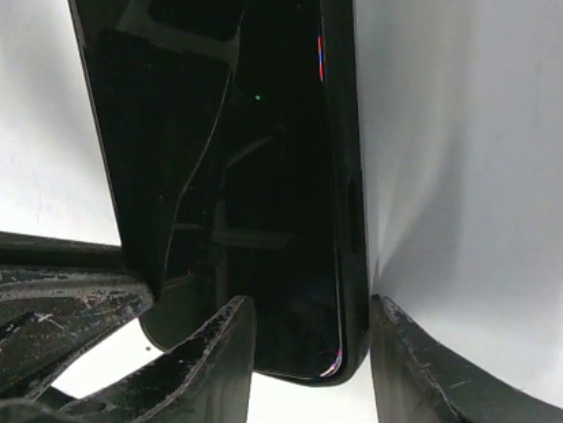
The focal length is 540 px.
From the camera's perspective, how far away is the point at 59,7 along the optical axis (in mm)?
186

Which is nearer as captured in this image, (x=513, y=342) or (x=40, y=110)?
(x=513, y=342)

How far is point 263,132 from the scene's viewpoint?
0.14 metres

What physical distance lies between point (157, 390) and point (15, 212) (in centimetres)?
18.7

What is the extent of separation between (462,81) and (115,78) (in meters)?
0.09

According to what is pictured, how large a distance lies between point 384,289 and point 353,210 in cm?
2.6

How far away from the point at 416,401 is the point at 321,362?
7.7cm

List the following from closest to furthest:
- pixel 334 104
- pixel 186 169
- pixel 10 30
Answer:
pixel 334 104, pixel 186 169, pixel 10 30

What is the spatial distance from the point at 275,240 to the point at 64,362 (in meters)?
0.07

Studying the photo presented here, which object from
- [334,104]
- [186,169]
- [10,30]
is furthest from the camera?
[10,30]

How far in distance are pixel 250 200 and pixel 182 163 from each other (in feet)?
0.07

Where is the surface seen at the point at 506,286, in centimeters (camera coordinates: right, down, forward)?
(5.7, 1.9, 13.1)

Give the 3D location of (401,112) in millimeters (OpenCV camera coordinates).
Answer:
(29, -25, 133)

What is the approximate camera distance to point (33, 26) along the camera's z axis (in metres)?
0.20

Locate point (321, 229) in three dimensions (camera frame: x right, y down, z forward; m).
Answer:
(0.010, 0.004, 0.142)

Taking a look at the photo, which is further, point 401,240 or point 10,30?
point 10,30

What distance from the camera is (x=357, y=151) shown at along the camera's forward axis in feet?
0.45

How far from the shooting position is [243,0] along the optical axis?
0.13m

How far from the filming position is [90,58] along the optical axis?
0.15m

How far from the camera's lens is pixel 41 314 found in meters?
0.15

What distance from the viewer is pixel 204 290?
0.17m

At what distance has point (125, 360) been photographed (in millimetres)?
230

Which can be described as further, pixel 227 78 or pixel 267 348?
pixel 267 348
